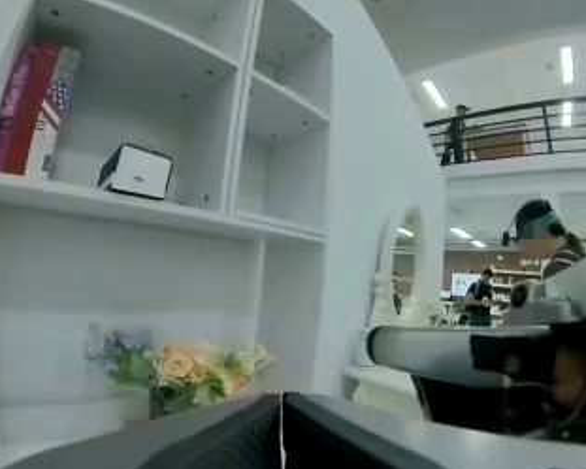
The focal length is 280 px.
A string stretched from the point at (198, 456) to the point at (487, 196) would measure 4.706m.
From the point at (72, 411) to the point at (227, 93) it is 0.774m.
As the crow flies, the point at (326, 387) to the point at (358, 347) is 0.234m.
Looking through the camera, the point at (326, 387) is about 1.073m away.
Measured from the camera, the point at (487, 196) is 3.742m away.
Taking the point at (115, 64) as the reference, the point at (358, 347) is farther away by 0.696m.
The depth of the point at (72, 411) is 0.456m.
